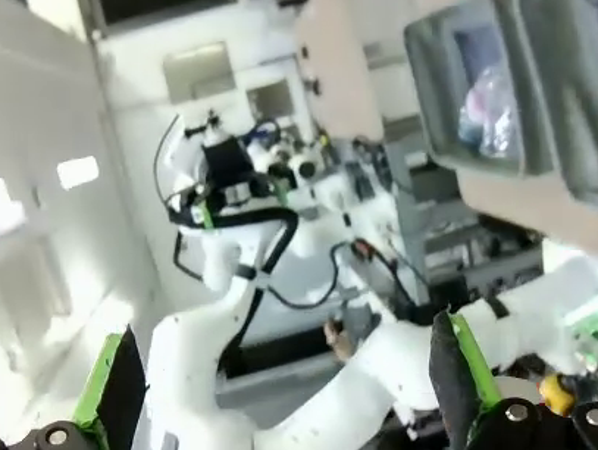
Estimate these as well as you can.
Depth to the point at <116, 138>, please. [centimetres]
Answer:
Around 558.4 centimetres
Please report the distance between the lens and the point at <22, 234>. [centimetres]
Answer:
Around 296.1 centimetres
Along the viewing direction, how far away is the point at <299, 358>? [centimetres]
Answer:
Around 542.3 centimetres
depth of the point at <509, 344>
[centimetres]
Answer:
Around 78.6 centimetres
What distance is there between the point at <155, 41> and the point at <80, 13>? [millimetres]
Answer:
Around 999 millimetres
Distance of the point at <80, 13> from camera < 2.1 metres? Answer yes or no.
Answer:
No
